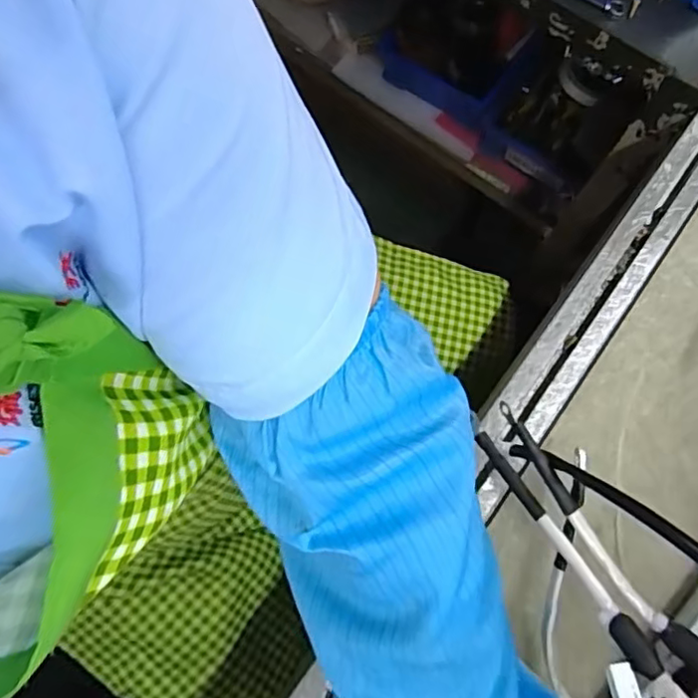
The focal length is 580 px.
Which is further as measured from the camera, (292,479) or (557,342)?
(557,342)

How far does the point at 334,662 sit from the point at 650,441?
0.258 metres

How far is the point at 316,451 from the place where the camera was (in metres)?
0.241

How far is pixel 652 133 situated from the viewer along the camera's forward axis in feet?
1.625

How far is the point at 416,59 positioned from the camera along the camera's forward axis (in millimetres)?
823

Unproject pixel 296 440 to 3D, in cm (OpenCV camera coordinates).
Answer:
(-1.8, 3.1, 23.5)

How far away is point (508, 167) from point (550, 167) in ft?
0.260

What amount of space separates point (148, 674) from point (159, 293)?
0.479 m

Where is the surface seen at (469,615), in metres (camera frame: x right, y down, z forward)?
(0.053, 0.106, 0.264)

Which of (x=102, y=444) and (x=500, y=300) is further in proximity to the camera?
(x=500, y=300)

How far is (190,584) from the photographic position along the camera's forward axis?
0.560m

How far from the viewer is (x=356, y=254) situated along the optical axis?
0.227 metres

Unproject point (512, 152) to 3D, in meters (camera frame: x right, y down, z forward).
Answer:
(0.253, -0.302, 0.826)

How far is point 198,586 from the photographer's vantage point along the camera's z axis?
561mm

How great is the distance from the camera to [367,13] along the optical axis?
0.843m

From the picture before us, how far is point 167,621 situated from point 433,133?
0.712 meters

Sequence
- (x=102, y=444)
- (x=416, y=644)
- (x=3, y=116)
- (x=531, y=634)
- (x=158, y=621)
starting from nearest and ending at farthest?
(x=3, y=116)
(x=102, y=444)
(x=416, y=644)
(x=531, y=634)
(x=158, y=621)

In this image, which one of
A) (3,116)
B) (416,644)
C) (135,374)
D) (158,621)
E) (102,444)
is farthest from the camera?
(158,621)

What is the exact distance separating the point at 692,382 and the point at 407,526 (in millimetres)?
276

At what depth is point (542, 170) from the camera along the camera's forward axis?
830 millimetres

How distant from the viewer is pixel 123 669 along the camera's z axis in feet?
1.844

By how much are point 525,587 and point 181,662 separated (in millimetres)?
313

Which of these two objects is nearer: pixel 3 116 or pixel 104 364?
pixel 3 116
